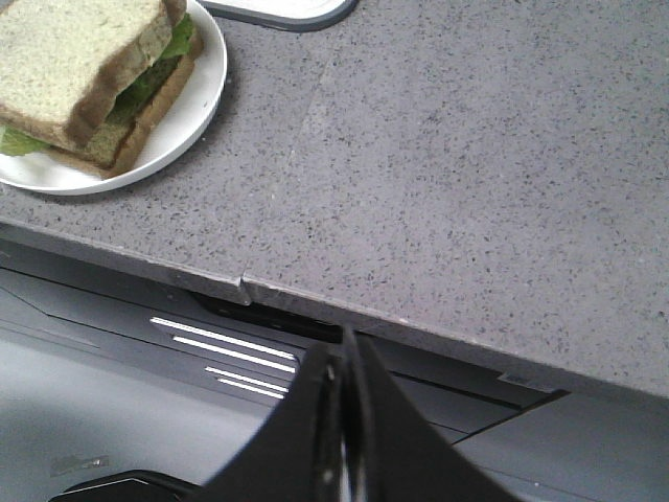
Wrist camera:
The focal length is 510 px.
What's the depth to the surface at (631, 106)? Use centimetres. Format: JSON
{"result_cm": 35}
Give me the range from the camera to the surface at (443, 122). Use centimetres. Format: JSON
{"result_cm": 34}
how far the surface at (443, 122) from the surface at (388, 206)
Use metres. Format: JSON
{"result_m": 0.07}
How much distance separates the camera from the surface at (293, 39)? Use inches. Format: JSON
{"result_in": 15}
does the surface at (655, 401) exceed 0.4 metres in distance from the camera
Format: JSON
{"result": false}
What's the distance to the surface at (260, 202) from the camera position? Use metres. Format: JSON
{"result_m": 0.32}
